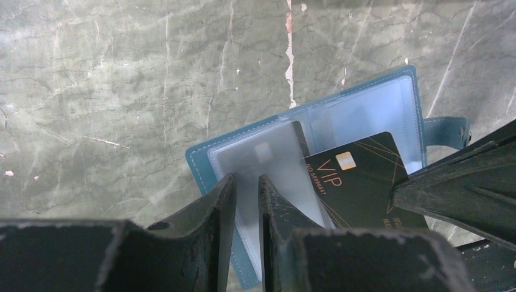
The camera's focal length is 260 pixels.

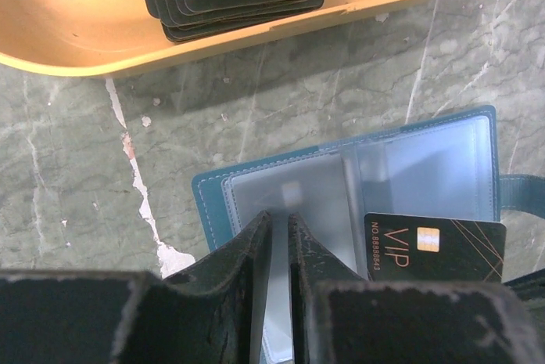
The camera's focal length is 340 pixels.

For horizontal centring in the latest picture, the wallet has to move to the left.
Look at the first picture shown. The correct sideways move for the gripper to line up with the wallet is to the right.
